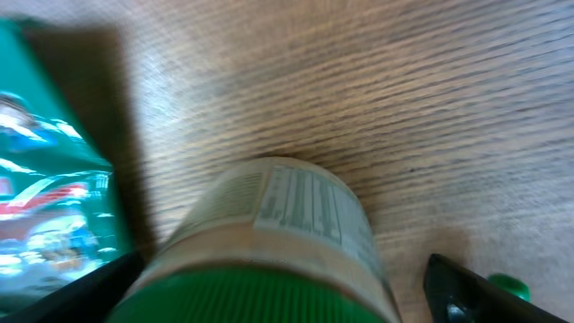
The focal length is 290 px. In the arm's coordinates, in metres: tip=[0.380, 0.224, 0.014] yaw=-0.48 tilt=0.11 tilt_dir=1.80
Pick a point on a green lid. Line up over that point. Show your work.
Green lid: pixel (224, 294)
Going straight down, the gripper lands at: (288, 224)
Offset right in the picture ≈ -0.007 m
Offset up in the picture ≈ 0.024 m (measured parallel to the ground, though from here the point appears below the landing spot)
Picture right, in the arm's axes = (cos(yaw), sin(yaw)) = (cos(-0.48), sin(-0.48)) = (0.887, -0.462)
Picture up, in the arm's axes = (-sin(yaw), cos(yaw)) = (0.462, 0.887)
Move = offset right × picture right + offset up × picture up = -0.007 × (0.887, -0.462) + 0.024 × (0.462, 0.887) = (0.005, 0.025) m
New position = tip + move = (0.380, 0.224) + (0.005, 0.025) = (0.385, 0.249) m
Length of the move = √(0.005² + 0.025²) = 0.025 m
Lined up to begin with (within 0.02 m)? 0.025 ≥ 0.02, so no
